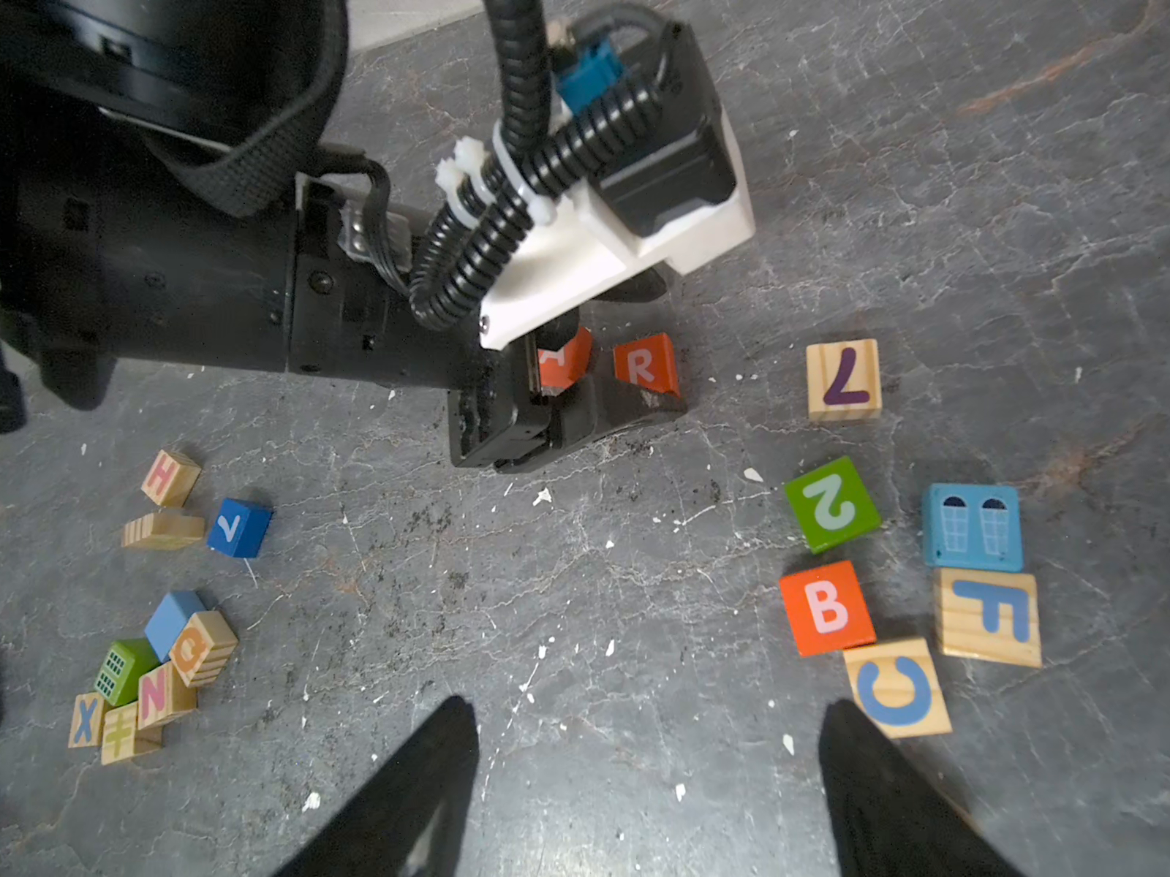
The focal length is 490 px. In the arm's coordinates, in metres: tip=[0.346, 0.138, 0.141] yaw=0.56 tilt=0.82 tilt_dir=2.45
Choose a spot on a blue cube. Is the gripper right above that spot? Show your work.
Blue cube: pixel (970, 525)
Where the gripper would land: (750, 656)
Error right in the picture ~ 0.087 m
Error up in the picture ~ 0.047 m
Picture right, in the arm's axes = (cos(yaw), sin(yaw)) = (cos(0.56), sin(0.56)) = (0.847, 0.531)
Picture up, in the arm's axes = (-sin(yaw), cos(yaw)) = (-0.531, 0.847)
Move = error right * picture right + error up * picture up = 0.087 * (0.847, 0.531) + 0.047 * (-0.531, 0.847) = (0.049, 0.086) m
Goal = tip + move = (0.346, 0.138) + (0.049, 0.086) = (0.395, 0.224) m
Distance to move = sqrt(0.049**2 + 0.086**2) = 0.099 m
Lined up (within 0.02 m)? 0.099 >= 0.02, so no
